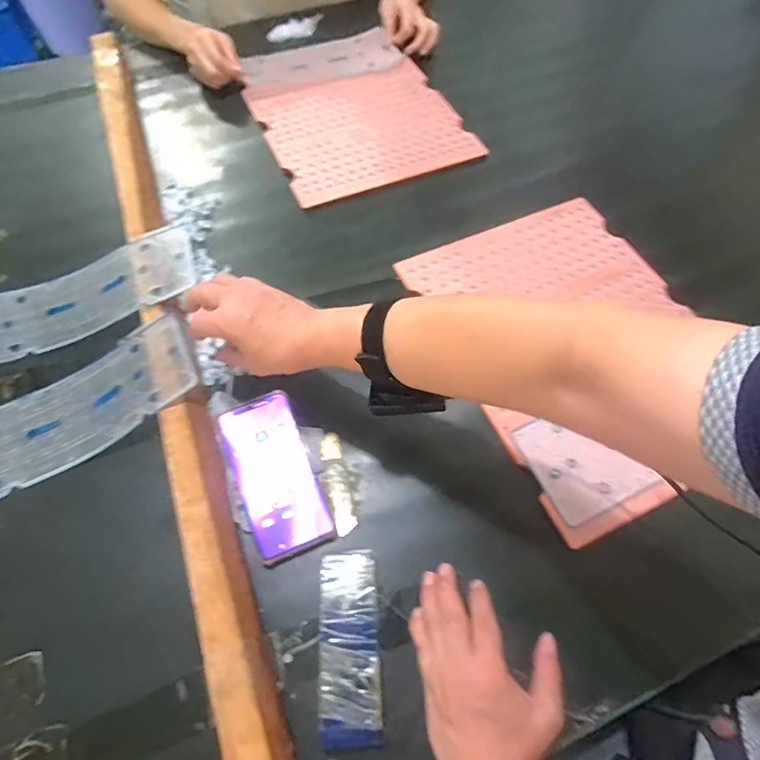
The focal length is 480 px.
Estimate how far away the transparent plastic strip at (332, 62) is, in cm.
80.6
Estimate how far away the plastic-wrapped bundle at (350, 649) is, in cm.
40.7
